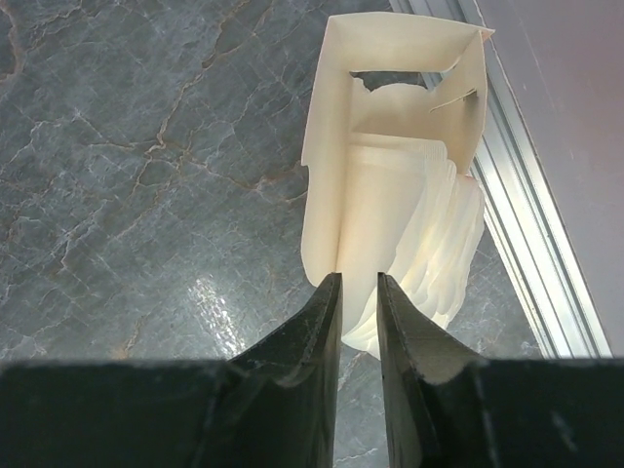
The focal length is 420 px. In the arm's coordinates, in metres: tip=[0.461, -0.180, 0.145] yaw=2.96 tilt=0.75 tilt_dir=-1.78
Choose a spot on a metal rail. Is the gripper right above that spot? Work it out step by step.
Metal rail: pixel (528, 263)
Where the gripper would land: (356, 253)
Error right in the picture ≈ 0.118 m
Error up in the picture ≈ -0.021 m
Picture right, in the arm's axes = (cos(yaw), sin(yaw)) = (cos(2.96), sin(2.96)) = (-0.984, 0.181)
Picture up, in the arm's axes = (-sin(yaw), cos(yaw)) = (-0.181, -0.984)
Move = error right × picture right + error up × picture up = 0.118 × (-0.984, 0.181) + (-0.021) × (-0.181, -0.984) = (-0.112, 0.042) m
Target = tip + move = (0.461, -0.180) + (-0.112, 0.042) = (0.349, -0.138) m
Distance to move = √((-0.112)² + 0.042²) = 0.120 m
Lined up (within 0.02 m)? 0.120 ≥ 0.02, so no
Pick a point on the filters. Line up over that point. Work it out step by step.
Filters: pixel (411, 219)
Where the gripper would land: (356, 253)
Error right in the picture ≈ 0.025 m
Error up in the picture ≈ 0.019 m
Picture right, in the arm's axes = (cos(yaw), sin(yaw)) = (cos(2.96), sin(2.96)) = (-0.984, 0.181)
Picture up, in the arm's axes = (-sin(yaw), cos(yaw)) = (-0.181, -0.984)
Move = error right × picture right + error up × picture up = 0.025 × (-0.984, 0.181) + 0.019 × (-0.181, -0.984) = (-0.028, -0.014) m
Target = tip + move = (0.461, -0.180) + (-0.028, -0.014) = (0.433, -0.194) m
Distance to move = √((-0.028)² + (-0.014)²) = 0.031 m
Already lined up (within 0.02 m)? 0.031 ≥ 0.02, so no
